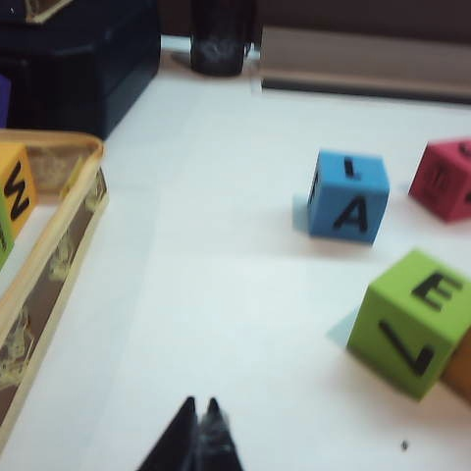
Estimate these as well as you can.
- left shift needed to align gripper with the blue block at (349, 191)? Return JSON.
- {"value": false}
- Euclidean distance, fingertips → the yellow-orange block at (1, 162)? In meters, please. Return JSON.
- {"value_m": 0.268}
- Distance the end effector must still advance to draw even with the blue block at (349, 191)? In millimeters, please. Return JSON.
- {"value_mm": 234}
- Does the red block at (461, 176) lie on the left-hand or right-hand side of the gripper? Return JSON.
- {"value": "right"}
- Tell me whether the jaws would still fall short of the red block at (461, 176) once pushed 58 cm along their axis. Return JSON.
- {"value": false}
